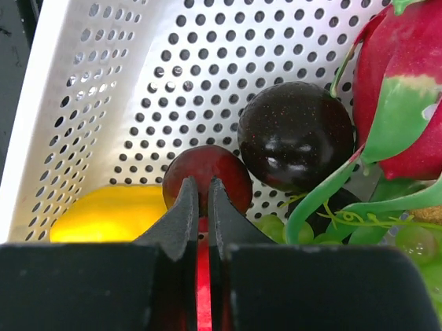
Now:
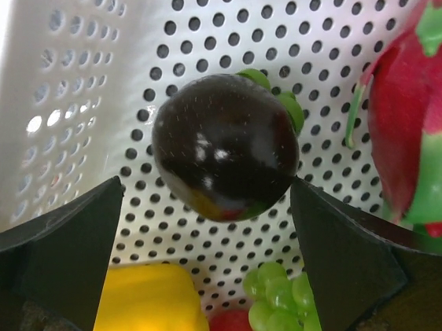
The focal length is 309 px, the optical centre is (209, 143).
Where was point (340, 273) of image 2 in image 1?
on the gripper
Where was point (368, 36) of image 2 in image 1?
hidden
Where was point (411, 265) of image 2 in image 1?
on the gripper
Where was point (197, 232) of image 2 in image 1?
hidden
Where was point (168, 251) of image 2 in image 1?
hidden
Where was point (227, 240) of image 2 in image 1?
hidden
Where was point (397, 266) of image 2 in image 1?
on the gripper
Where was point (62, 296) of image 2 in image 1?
on the gripper
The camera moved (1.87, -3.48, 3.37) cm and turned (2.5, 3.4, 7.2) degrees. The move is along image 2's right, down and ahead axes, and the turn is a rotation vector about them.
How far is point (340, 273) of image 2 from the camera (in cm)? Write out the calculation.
Match in image 1: it moves with the camera, so can't triangulate
Depth by eye ≈ 9.3 cm
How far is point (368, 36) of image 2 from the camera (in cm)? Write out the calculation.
Match in image 1: hidden, so can't triangulate
Depth by eye ≈ 16.0 cm
